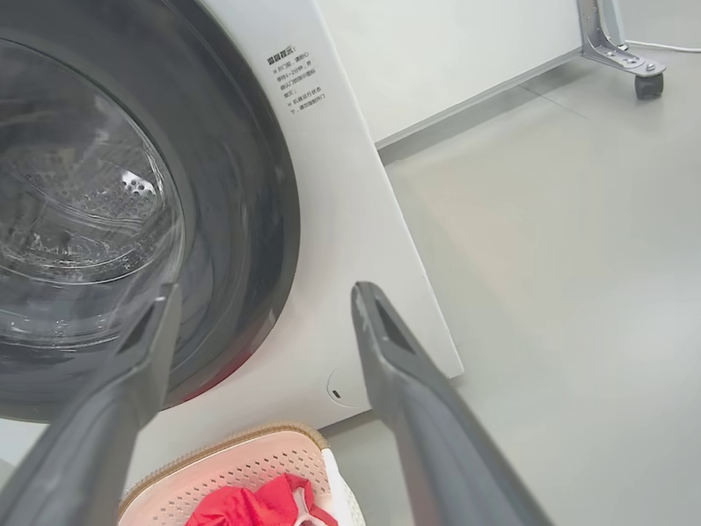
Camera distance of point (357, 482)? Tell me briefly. Roughly 57 cm.
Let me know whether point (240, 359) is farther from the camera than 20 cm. yep
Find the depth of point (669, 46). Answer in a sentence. Point (669, 46) sits about 101 cm away.
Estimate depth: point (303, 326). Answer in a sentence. I'd say 49 cm.
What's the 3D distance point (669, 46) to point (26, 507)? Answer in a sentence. It comes to 129 cm.
